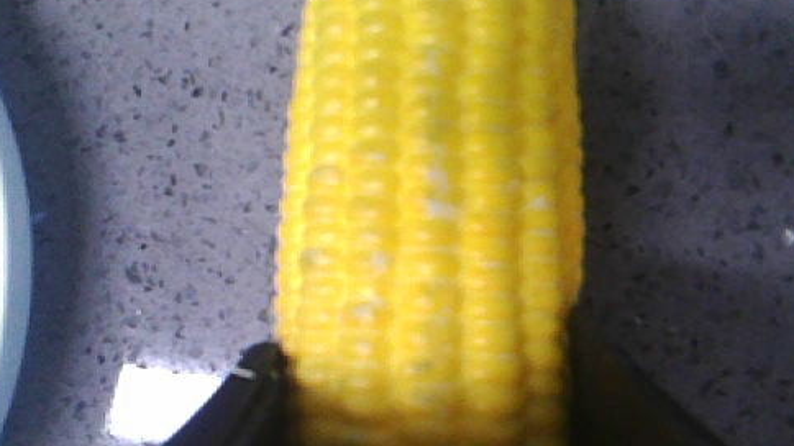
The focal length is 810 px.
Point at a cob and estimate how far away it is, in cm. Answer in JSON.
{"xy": [430, 232], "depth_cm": 10.3}
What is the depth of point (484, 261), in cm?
10.3
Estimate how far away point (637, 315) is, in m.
0.15
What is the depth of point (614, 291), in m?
0.15
